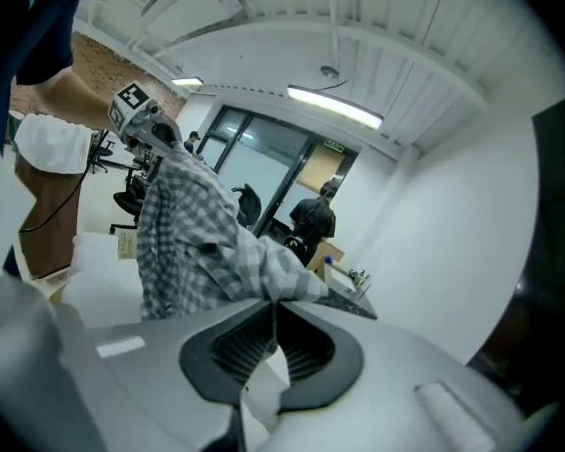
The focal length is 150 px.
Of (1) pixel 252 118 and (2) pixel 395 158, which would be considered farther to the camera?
(1) pixel 252 118

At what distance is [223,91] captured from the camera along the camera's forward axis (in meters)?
2.65

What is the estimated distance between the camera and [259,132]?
2902mm

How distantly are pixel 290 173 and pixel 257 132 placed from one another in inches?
50.29

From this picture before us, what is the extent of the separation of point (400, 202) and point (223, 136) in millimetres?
3782

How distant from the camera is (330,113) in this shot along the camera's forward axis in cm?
209.1

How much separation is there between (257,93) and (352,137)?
211.6 centimetres

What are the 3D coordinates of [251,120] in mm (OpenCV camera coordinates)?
(-688, -2421, 2947)

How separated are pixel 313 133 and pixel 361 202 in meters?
1.61

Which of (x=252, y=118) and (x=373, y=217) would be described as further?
(x=252, y=118)

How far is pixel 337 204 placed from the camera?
7.267 ft

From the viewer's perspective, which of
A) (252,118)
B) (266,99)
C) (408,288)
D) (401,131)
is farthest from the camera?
(252,118)

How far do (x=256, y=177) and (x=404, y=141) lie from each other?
267.9 centimetres

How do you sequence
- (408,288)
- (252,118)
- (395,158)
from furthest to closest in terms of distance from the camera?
1. (252,118)
2. (395,158)
3. (408,288)

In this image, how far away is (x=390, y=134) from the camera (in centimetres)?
175.8

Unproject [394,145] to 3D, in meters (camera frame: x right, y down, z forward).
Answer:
(1.765, -1.257, 1.854)

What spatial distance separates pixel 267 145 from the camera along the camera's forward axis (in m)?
2.86

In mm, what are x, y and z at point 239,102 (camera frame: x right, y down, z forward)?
(-937, -2814, 2706)

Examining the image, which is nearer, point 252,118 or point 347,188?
point 347,188

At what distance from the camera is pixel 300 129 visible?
2.65m

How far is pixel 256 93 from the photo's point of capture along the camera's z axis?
7.970ft

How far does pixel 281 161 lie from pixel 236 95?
6.302ft

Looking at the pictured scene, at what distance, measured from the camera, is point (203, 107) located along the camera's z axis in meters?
2.88
